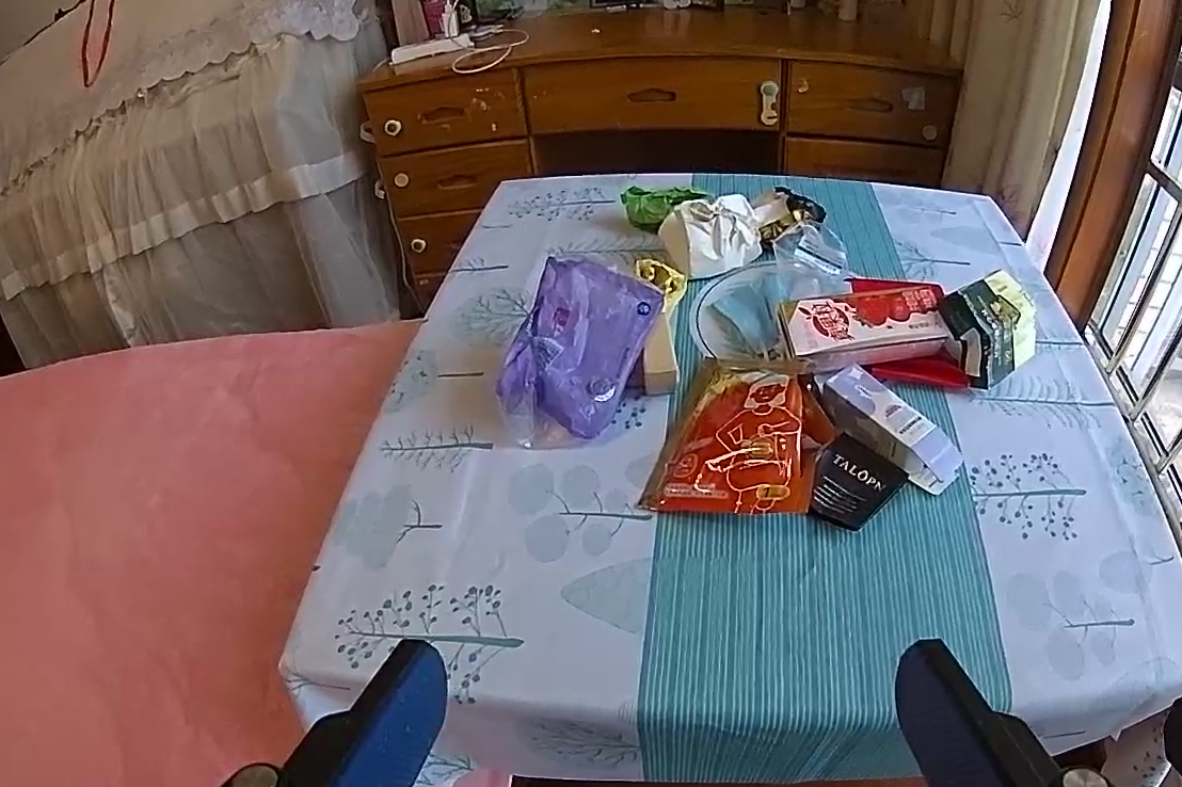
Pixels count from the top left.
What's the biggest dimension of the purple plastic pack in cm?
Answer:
15.2 centimeters.
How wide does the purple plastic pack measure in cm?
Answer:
9.1 centimeters.
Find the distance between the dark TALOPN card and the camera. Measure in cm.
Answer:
45.3 centimeters.
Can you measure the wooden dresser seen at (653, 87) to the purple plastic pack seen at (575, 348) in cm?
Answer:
87.1 centimeters.
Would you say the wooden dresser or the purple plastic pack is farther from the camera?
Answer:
The wooden dresser.
